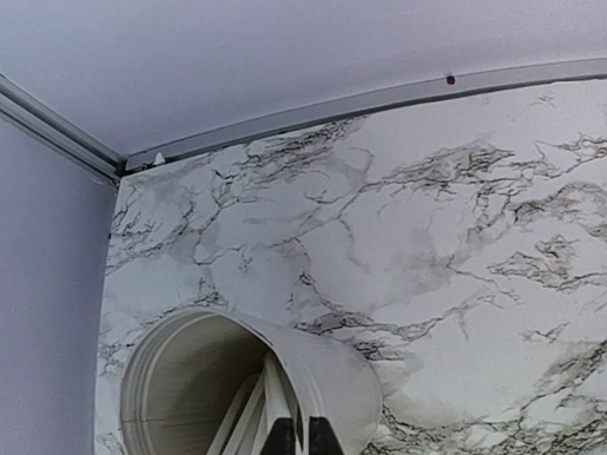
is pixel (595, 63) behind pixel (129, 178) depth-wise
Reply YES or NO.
NO

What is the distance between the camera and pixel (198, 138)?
44.3 centimetres

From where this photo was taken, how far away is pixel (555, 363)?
23.3 centimetres

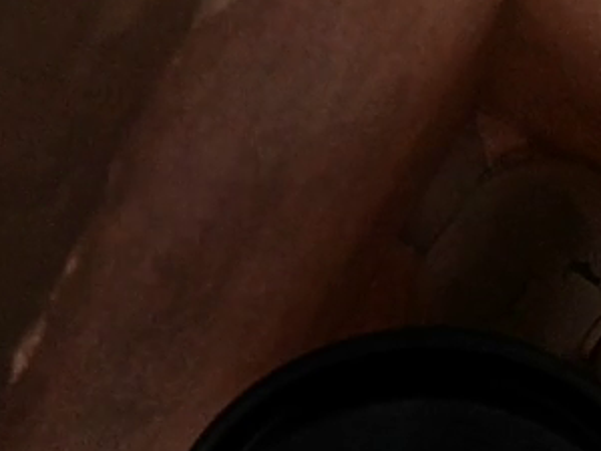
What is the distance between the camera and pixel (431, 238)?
27.8 centimetres

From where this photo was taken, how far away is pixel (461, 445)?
8.6 centimetres

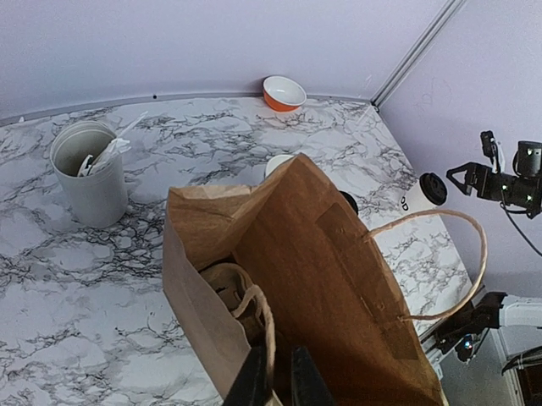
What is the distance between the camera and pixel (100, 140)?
37.3 centimetres

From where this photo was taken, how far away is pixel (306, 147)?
69.4 centimetres

